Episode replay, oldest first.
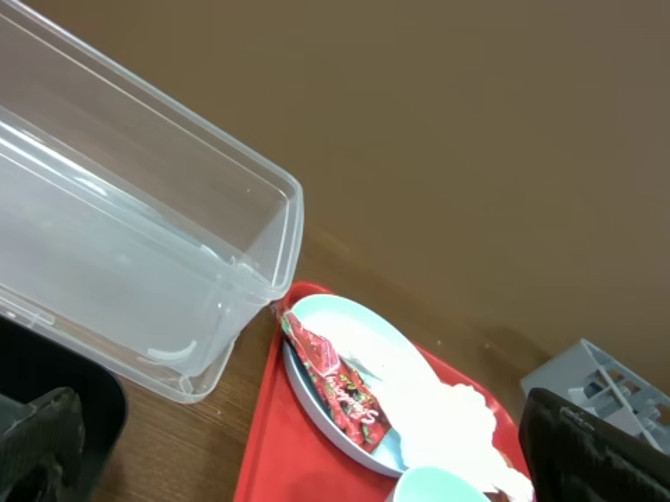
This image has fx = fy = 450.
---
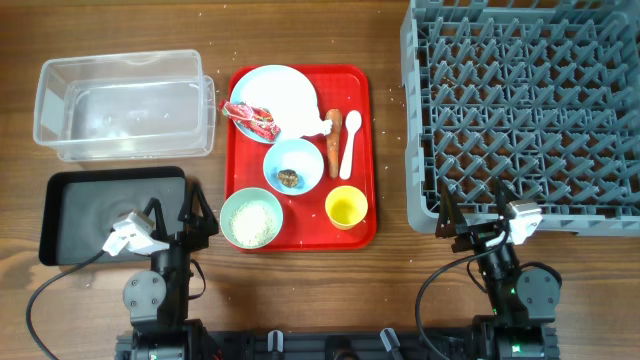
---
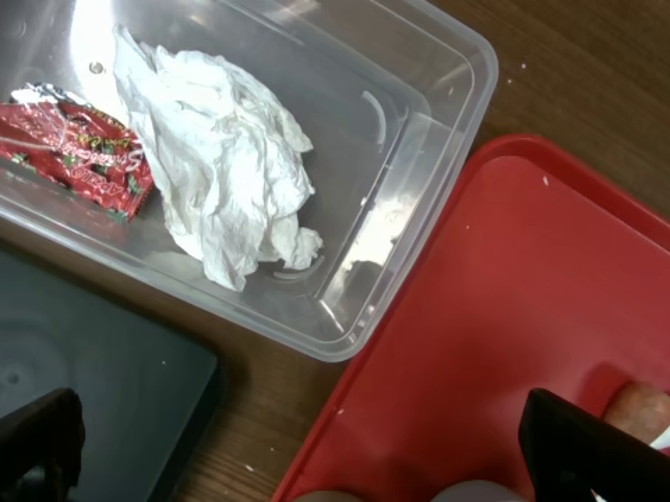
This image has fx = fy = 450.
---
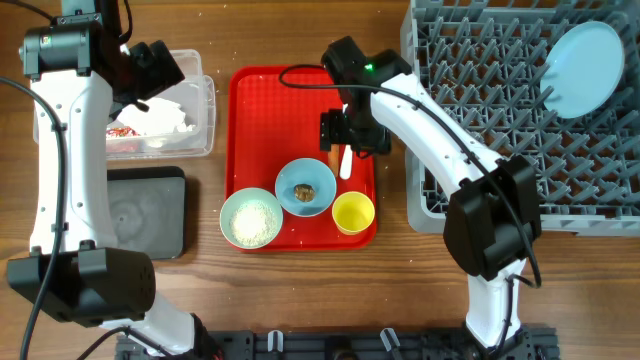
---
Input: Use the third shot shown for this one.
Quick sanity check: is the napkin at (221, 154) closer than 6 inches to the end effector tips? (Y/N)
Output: N
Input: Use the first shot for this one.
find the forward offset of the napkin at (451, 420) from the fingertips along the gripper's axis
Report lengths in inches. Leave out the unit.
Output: 7.8
